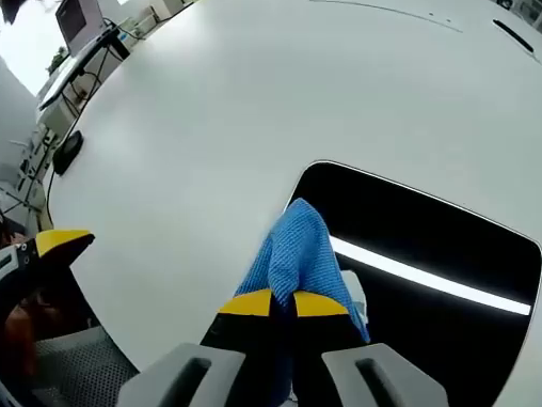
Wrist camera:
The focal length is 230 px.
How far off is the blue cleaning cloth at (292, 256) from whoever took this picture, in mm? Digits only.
104
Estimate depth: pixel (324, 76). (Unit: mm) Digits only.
197
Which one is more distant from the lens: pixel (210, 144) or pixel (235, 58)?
pixel (235, 58)
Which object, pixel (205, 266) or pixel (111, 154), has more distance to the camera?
pixel (111, 154)
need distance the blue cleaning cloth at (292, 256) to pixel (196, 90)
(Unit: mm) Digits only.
239
